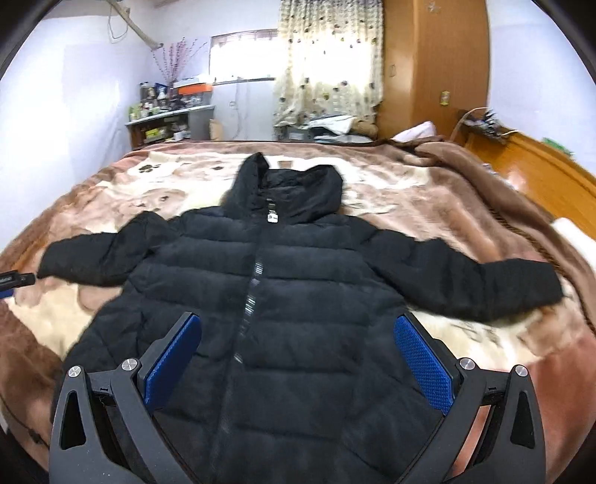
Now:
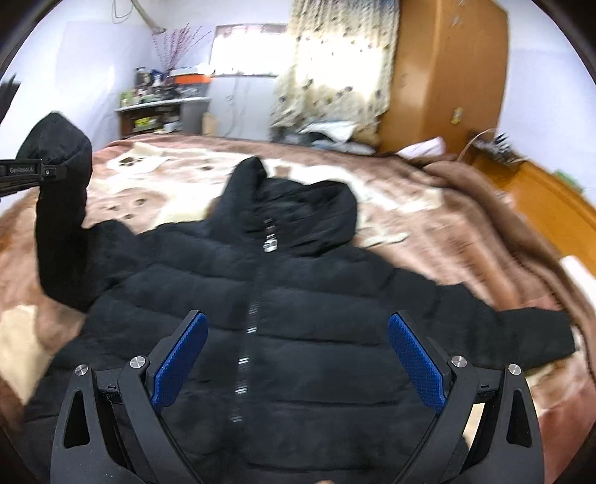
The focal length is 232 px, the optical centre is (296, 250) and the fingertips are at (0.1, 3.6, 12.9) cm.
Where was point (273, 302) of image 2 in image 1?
[274, 255]
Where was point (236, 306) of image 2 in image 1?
[245, 259]
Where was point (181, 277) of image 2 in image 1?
[203, 243]
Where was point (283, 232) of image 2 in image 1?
[282, 207]
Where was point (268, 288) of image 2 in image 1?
[270, 246]
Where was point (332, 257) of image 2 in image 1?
[322, 223]
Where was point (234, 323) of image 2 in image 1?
[244, 270]
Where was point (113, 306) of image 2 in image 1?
[150, 267]
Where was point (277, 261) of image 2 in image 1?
[277, 227]
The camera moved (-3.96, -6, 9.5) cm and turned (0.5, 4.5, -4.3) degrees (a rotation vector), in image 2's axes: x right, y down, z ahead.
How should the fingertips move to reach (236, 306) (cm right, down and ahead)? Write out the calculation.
Same point in image 1: (245, 259)
Lens distortion: too large to triangulate
Estimated depth ≈ 27.5 cm
Right of the camera ≈ -7.5 cm
Down from the camera ≈ 7.0 cm
From the fingertips = (right, down, depth) - fingertips = (-7.5, 7.0, 27.5) - (0.1, 3.6, 12.9) = (-7.6, 3.4, 14.6) cm
Between the fingers? no
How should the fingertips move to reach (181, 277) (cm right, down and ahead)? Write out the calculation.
Same point in image 1: (203, 243)
Lens distortion: too large to triangulate
Estimated depth ≈ 28.7 cm
Right of the camera ≈ -15.7 cm
Down from the camera ≈ 3.8 cm
From the fingertips = (right, down, depth) - fingertips = (-15.7, 3.8, 28.7) - (0.1, 3.6, 12.9) = (-15.8, 0.2, 15.8) cm
Between the fingers? no
